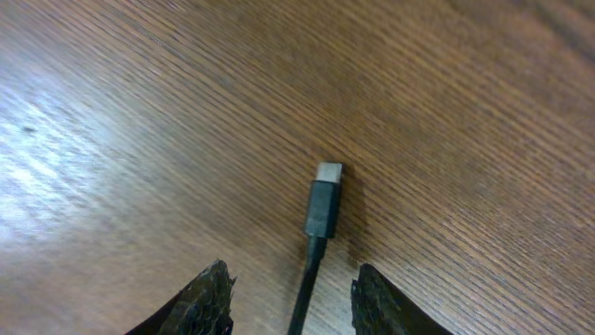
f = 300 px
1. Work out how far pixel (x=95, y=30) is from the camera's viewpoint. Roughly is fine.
11 centimeters
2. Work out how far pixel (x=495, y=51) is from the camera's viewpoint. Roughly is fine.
10 centimeters
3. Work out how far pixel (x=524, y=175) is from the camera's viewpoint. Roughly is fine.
10 centimeters
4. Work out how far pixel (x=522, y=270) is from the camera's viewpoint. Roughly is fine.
10 centimeters
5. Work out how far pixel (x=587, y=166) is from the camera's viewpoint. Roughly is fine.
10 centimeters
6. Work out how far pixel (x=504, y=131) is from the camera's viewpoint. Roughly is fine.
10 centimeters
